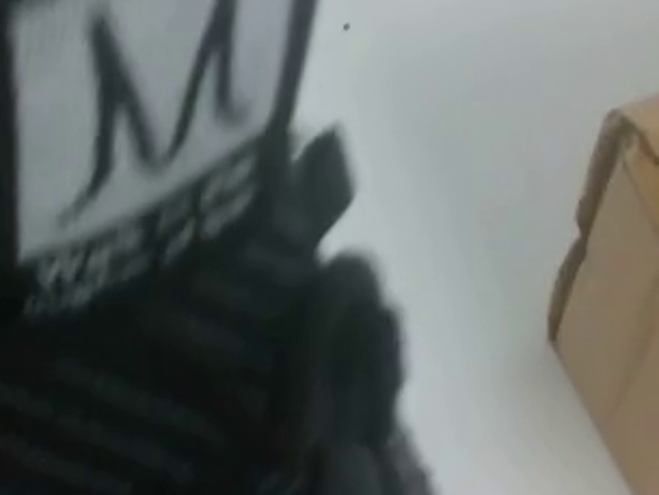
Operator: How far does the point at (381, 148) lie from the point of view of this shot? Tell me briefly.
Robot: 46.8 cm from the camera.
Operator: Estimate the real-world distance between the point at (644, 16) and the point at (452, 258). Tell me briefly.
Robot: Around 12.1 cm, point to point.
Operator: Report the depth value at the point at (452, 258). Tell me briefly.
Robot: Close to 44.6 cm.
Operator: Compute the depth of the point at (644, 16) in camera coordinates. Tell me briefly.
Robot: About 48.9 cm from the camera.
